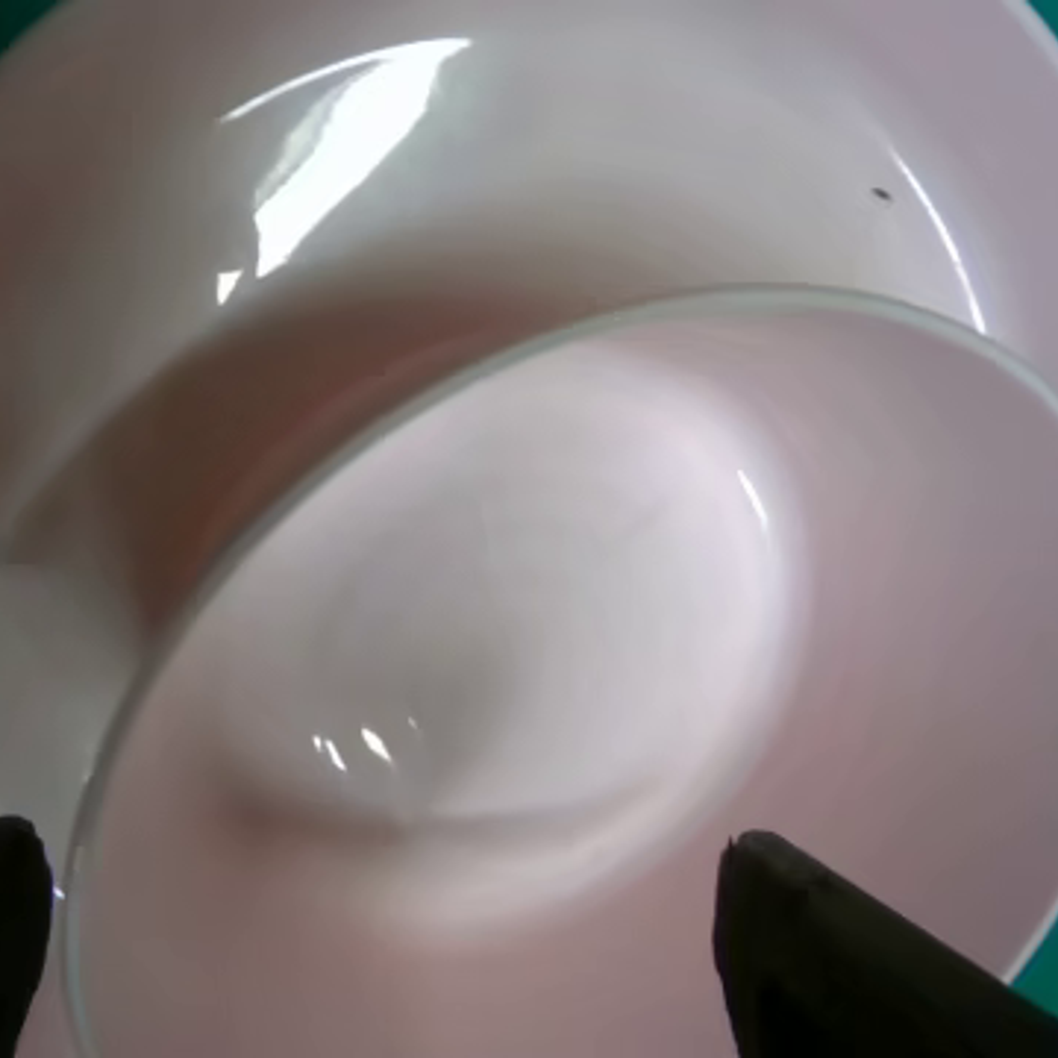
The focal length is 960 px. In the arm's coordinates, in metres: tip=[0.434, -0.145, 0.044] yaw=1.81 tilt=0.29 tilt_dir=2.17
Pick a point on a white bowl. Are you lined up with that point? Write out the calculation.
White bowl: pixel (621, 677)
Spot straight below the gripper: (298, 668)
Offset right in the image ≈ 0.051 m
Offset up in the image ≈ -0.008 m
Image right, in the arm's axes = (cos(yaw), sin(yaw)) = (cos(1.81), sin(1.81)) = (-0.237, 0.972)
Image up, in the arm's axes = (-sin(yaw), cos(yaw)) = (-0.972, -0.237)
Move = offset right × image right + offset up × image up = 0.051 × (-0.237, 0.972) + (-0.008) × (-0.972, -0.237) = (-0.004, 0.051) m
Target = tip + move = (0.434, -0.145) + (-0.004, 0.051) = (0.430, -0.094) m
Distance to move = √((-0.004)² + 0.051²) = 0.051 m
Lined up (within 0.02 m)? 0.051 ≥ 0.02, so no
